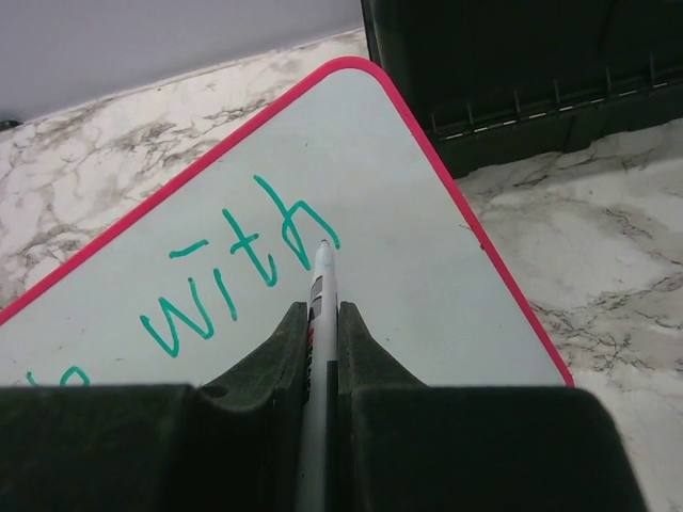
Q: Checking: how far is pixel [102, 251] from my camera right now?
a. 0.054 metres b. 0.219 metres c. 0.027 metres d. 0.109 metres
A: b
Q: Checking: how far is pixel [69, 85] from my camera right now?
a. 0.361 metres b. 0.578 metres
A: b
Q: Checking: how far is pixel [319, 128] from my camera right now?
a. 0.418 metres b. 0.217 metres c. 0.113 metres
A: b
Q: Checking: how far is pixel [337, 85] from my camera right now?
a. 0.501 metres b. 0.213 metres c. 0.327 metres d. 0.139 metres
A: b
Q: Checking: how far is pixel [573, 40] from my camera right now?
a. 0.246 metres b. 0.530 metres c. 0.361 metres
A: a
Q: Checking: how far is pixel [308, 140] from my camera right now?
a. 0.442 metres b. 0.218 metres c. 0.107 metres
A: b
